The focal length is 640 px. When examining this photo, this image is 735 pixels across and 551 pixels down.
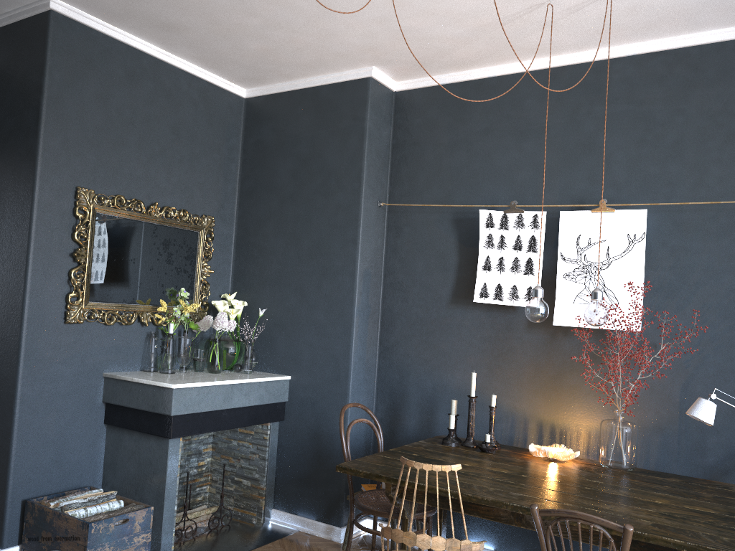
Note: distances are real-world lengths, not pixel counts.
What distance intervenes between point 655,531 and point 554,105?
2462mm

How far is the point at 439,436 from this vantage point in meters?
3.76

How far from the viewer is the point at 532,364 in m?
3.71

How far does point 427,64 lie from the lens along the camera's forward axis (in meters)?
3.98

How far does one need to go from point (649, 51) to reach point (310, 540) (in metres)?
3.46

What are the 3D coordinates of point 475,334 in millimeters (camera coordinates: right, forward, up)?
(664, 3910, -301)

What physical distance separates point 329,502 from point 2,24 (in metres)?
3.45

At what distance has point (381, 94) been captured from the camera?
4218 millimetres

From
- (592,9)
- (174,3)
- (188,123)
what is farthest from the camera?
(188,123)

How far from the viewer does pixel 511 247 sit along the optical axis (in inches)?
147

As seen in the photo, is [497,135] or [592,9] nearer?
[592,9]

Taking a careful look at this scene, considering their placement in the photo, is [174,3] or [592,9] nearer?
[592,9]

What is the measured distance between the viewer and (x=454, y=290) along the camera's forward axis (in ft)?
13.1

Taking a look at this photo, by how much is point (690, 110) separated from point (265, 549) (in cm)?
340

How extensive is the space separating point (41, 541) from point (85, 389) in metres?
0.83

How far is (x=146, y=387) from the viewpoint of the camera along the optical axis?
3565mm

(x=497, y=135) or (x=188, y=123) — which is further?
(x=188, y=123)

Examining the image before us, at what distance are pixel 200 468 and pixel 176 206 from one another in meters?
1.80

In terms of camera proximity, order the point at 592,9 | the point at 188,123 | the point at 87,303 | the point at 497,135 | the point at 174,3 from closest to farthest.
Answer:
the point at 592,9 < the point at 174,3 < the point at 87,303 < the point at 497,135 < the point at 188,123

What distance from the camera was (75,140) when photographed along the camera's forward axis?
141 inches

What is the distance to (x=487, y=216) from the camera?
3.80 metres

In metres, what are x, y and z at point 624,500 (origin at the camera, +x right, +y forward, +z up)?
(1.05, 2.60, -0.88)

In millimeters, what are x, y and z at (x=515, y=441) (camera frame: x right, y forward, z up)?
(864, 3730, -914)
